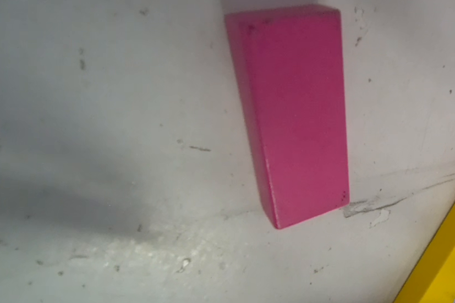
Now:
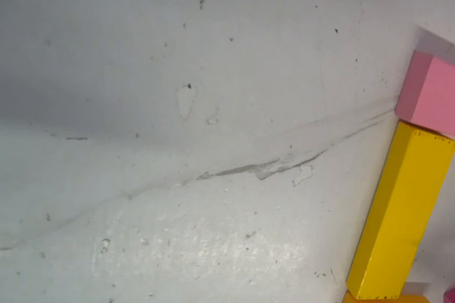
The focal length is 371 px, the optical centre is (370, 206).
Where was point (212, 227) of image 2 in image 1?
[289, 259]
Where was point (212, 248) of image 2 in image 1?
[281, 279]
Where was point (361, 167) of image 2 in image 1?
[426, 218]
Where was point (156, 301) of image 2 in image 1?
out of view
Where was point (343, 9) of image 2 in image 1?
out of view
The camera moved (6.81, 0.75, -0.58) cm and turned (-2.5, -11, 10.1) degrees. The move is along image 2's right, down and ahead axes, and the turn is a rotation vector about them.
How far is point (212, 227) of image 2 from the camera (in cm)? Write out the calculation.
Same point in image 1: (289, 259)
Lens distortion: small
Without the rotation = (289, 259) rotated by (2.5, 11, -10.1) degrees = (370, 249)
Parallax in x = 370 - 212 = 158 px
Pixels from centre = 370 - 370 = 0 px
Depth = (focal length * move right - pixels from centre * move ahead) / parallax = (371 * 6.81 - 0 * (-0.58)) / 158 = (2526.51 - 0) / 158 = 2526.51 / 158 = 16.0 cm
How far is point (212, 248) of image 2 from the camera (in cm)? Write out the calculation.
Same point in image 1: (281, 279)
Lens distortion: small
Without the rotation = (281, 279) rotated by (2.5, 11, -10.1) degrees = (366, 269)
Parallax in x = 366 - 212 = 154 px
Pixels from centre = 366 - 370 = -4 px
Depth = (focal length * move right - pixels from centre * move ahead) / parallax = (371 * 6.81 - (-4) * (-0.58)) / 154 = (2526.51 - 2.32) / 154 = 2524.19 / 154 = 16.4 cm
